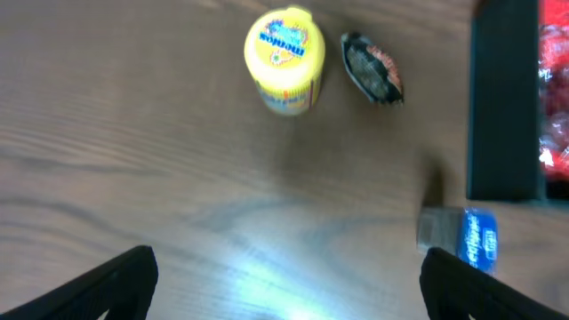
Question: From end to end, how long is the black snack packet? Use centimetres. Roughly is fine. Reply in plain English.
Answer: The length of the black snack packet is about 8 cm.

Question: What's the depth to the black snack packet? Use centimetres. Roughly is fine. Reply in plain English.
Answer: In camera coordinates, the black snack packet has a depth of 27 cm.

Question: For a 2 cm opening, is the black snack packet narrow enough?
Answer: no

